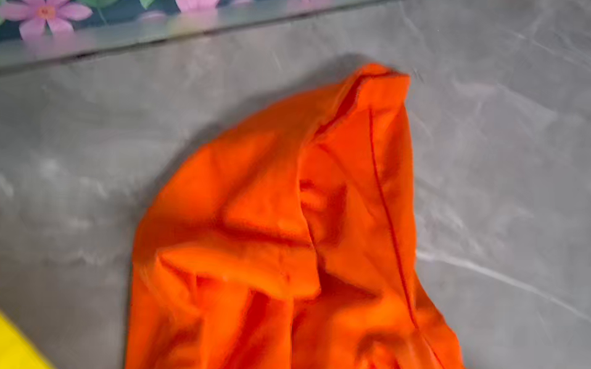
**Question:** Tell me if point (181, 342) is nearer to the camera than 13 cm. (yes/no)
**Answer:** no

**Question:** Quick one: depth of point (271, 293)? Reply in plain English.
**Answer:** Roughly 27.9 cm.

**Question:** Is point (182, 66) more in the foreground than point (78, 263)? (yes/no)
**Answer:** no

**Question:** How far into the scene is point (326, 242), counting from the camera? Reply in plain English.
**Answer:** 30.6 cm or so.

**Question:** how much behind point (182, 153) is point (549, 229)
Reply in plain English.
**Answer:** By about 7.5 cm.

